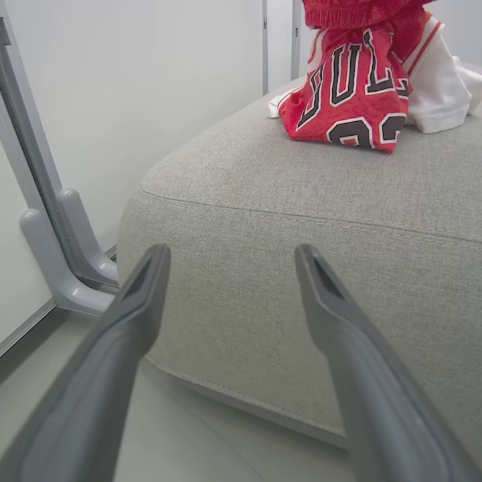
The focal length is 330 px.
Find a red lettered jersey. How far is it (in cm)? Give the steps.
Location: (345, 109)
Opposite edges: (339, 142), (354, 30)
Span in pixels = sqrt((354 - 339)^2 + (142 - 30)^2) = 113 px
Physical span ≈ 10.3 cm
Depth = focal length * physical span / span in pixels = 330 * 10.3 / 113 = 30.1 cm
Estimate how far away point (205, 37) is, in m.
0.91
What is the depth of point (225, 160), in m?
0.32
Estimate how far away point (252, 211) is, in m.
0.27
